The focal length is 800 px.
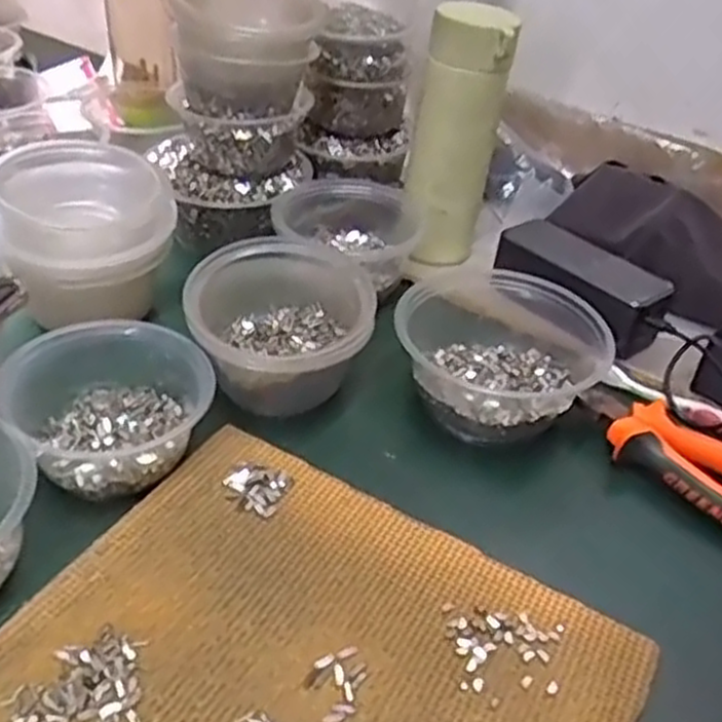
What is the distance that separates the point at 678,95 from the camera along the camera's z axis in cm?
81.3

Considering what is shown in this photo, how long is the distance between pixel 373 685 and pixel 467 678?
4.4cm

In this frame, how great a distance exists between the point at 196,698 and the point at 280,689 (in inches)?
1.46

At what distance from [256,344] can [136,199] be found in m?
0.139

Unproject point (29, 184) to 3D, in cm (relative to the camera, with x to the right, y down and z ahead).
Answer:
(-23.1, -12.3, 55.6)

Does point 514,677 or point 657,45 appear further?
point 657,45

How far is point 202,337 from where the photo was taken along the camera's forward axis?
1.540 ft

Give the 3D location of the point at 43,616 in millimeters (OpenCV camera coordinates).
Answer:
(-150, 121, 381)

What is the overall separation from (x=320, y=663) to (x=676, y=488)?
0.790 ft

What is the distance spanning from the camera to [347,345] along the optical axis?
0.481 m

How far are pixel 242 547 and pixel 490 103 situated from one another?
14.63 inches

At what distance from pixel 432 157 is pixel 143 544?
0.362 meters

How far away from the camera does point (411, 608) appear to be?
0.399 m

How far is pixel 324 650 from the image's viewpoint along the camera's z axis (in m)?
0.377

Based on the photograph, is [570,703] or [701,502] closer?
[570,703]

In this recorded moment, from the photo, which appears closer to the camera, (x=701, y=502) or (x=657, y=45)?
(x=701, y=502)

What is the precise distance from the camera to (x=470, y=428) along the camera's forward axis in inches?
19.60

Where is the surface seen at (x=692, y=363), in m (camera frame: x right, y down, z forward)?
(0.229, 0.001, 0.551)

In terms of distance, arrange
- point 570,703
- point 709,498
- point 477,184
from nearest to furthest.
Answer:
point 570,703 → point 709,498 → point 477,184

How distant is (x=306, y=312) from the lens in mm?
548

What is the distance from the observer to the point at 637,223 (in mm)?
620

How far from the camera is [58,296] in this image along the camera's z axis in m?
0.542

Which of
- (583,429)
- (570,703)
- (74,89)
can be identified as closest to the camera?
(570,703)
